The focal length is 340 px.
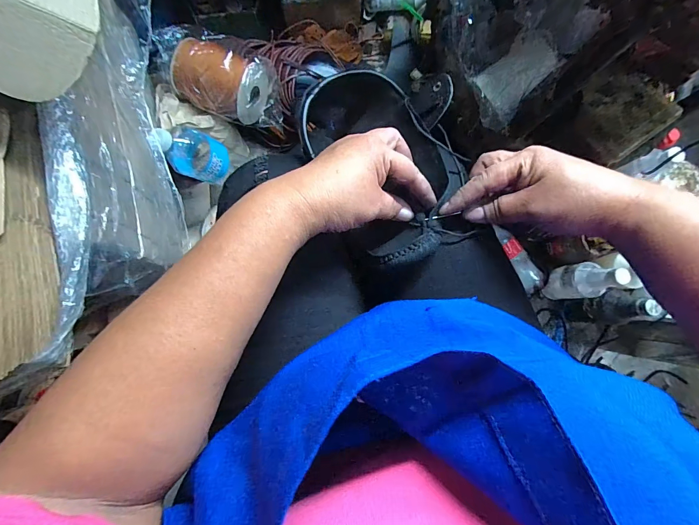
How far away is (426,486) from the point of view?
0.485ft

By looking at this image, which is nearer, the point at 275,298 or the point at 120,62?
the point at 275,298

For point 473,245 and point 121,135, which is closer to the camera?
point 473,245

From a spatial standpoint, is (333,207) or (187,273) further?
(333,207)

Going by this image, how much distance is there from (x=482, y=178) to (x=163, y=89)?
2.184ft

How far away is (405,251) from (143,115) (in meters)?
0.429

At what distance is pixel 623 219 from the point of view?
0.236m

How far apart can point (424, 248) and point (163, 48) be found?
63.0 centimetres

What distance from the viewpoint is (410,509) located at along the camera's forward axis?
0.139 m

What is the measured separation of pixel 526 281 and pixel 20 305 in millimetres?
788

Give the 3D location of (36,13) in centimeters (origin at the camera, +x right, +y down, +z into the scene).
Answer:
(-21.7, -17.3, 23.6)

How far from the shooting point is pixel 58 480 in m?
0.149

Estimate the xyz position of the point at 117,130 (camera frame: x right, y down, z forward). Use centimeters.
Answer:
(-28.9, -16.4, 42.3)

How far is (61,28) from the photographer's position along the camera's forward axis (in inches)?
9.76

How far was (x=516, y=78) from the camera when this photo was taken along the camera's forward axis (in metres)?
0.428

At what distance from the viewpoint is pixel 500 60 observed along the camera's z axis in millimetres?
441

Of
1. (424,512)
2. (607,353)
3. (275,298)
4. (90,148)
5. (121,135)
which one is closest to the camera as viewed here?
(424,512)

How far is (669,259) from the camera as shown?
227mm

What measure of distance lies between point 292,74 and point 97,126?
1.433 feet

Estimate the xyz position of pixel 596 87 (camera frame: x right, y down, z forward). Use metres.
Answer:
(0.357, -0.254, 0.491)

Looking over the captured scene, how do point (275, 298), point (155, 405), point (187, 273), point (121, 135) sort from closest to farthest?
point (155, 405)
point (187, 273)
point (275, 298)
point (121, 135)

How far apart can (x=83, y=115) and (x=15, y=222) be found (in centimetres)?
12.4

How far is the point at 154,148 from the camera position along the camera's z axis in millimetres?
473
